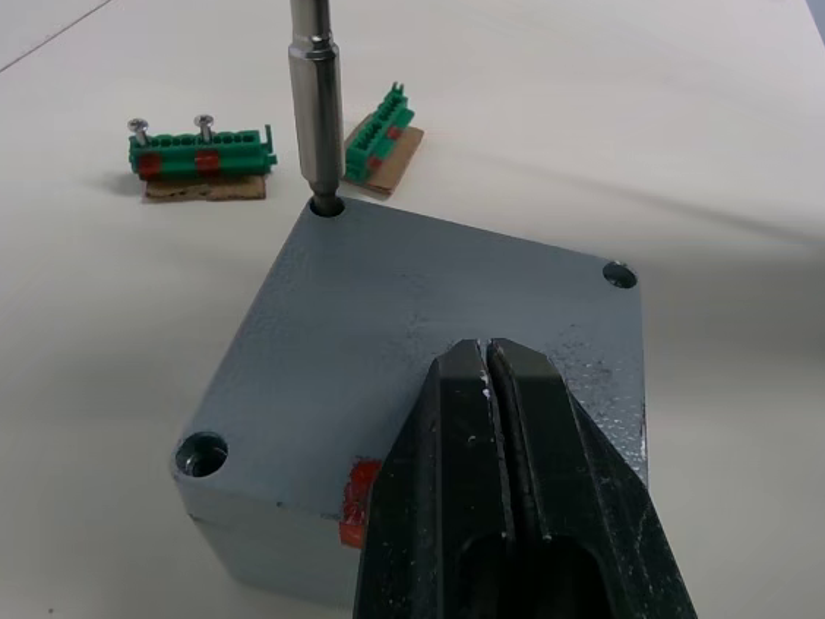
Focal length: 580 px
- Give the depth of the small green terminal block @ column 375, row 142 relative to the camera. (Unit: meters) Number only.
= 0.200
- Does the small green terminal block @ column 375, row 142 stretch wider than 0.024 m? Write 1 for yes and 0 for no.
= 0
